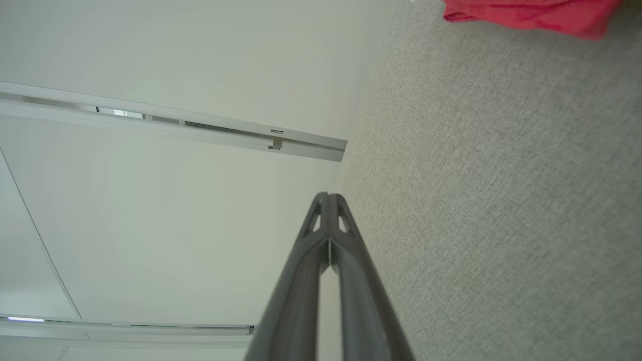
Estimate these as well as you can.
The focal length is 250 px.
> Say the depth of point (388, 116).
About 28.9cm
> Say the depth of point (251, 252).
About 76.5cm
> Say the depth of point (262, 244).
About 75.8cm
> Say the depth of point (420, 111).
About 22.7cm
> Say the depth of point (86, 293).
About 67.2cm
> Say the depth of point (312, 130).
About 58.0cm
